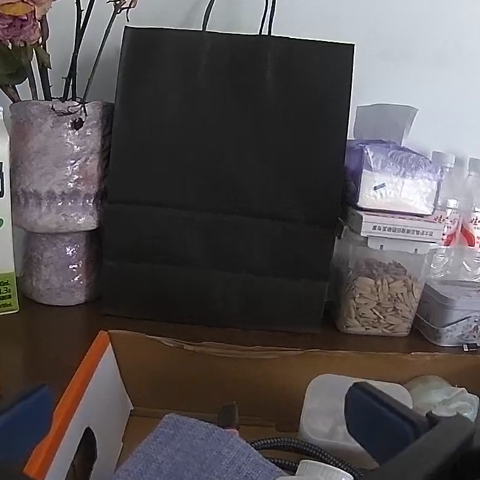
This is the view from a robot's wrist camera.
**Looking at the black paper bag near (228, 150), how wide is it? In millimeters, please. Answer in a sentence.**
Side to side, the width of the black paper bag near (228, 150) is about 254 millimeters.

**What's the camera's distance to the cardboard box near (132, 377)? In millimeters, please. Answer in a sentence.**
The cardboard box near (132, 377) is at a depth of 336 millimeters.

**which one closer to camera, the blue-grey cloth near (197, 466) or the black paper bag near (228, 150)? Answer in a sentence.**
Looking at the blue-grey cloth near (197, 466) and the black paper bag near (228, 150), what sits nearer the lens is the blue-grey cloth.

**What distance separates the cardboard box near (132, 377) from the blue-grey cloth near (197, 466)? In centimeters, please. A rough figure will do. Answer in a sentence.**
The estimated distance from the blue-grey cloth near (197, 466) to the cardboard box near (132, 377) is 14 centimeters.

